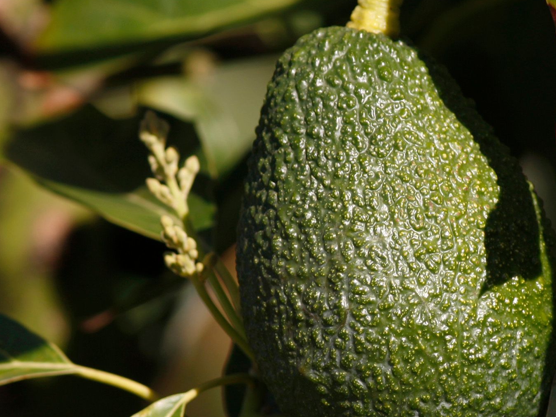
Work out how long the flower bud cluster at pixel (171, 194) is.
About 0.04m
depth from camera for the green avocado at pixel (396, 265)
About 0.29m
